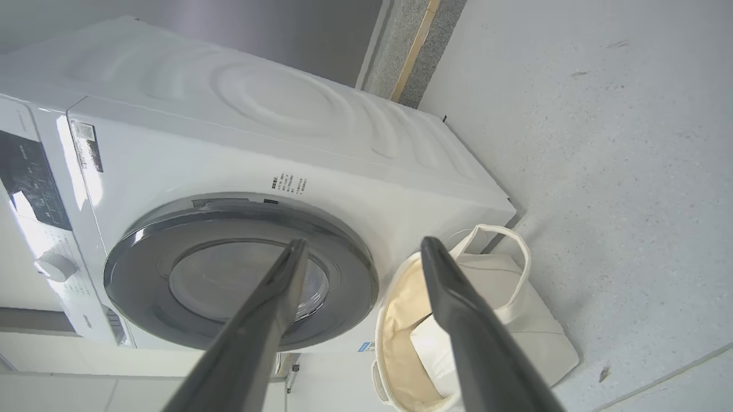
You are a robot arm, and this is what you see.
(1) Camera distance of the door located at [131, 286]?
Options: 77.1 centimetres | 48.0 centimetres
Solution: 48.0 centimetres
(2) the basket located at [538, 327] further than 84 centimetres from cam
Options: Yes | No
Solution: No
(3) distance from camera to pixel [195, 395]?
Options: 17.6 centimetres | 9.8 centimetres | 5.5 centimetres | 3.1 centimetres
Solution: 5.5 centimetres
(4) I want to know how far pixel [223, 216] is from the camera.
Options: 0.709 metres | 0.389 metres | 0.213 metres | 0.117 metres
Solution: 0.389 metres
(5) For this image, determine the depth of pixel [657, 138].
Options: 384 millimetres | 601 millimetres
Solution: 384 millimetres
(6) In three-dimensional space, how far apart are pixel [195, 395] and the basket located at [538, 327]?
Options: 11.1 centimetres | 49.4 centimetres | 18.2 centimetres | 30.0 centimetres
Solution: 49.4 centimetres
